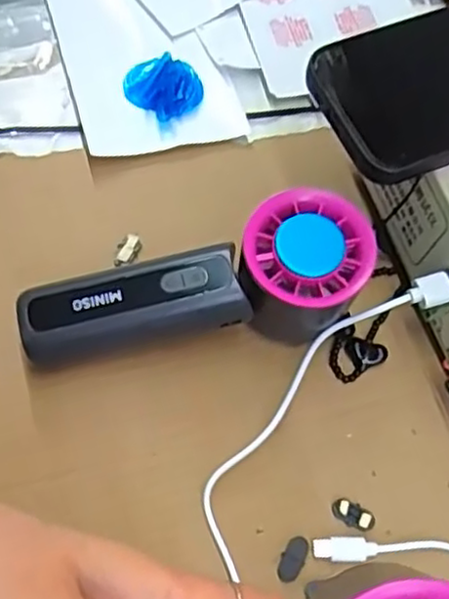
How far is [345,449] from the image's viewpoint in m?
0.30

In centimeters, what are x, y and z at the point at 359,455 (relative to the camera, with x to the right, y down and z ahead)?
(5.9, 6.9, 29.8)

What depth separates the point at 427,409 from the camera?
0.984 ft

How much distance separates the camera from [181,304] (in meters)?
0.33

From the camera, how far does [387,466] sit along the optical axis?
29.8 cm

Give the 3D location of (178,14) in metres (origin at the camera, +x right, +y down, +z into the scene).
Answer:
(-0.028, -0.169, 0.423)

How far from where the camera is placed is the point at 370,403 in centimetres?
29.9

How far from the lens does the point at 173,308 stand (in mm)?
329

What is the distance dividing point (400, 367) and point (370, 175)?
87mm

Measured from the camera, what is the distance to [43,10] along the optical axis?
41.6cm

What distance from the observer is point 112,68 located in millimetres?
409

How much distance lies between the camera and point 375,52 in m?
0.32

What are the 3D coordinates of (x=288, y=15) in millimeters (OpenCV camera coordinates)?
(38, -169, 427)
